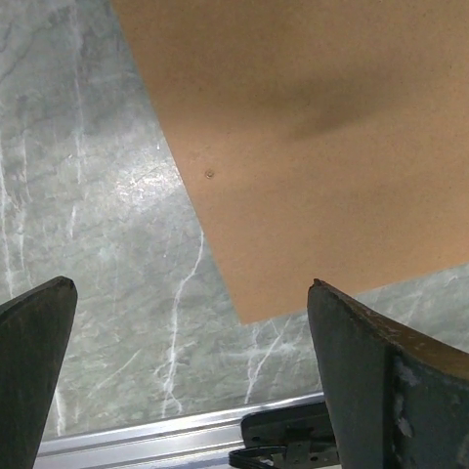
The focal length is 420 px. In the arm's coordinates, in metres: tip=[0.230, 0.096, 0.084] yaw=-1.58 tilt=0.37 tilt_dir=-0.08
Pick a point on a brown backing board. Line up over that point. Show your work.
Brown backing board: pixel (392, 131)
Spot straight below the gripper: (190, 197)
Error right in the picture ~ 0.097 m
Error up in the picture ~ 0.036 m
Picture right, in the arm's axes = (cos(yaw), sin(yaw)) = (cos(-1.58), sin(-1.58)) = (-0.009, -1.000)
Picture up, in the arm's axes = (-sin(yaw), cos(yaw)) = (1.000, -0.009)
Move = error right * picture right + error up * picture up = 0.097 * (-0.009, -1.000) + 0.036 * (1.000, -0.009) = (0.035, -0.097) m
Goal = tip + move = (0.230, 0.096) + (0.035, -0.097) = (0.265, -0.001) m
Distance to move = sqrt(0.035**2 + (-0.097)**2) = 0.103 m
Lined up to begin with (within 0.02 m)? 0.103 >= 0.02, so no
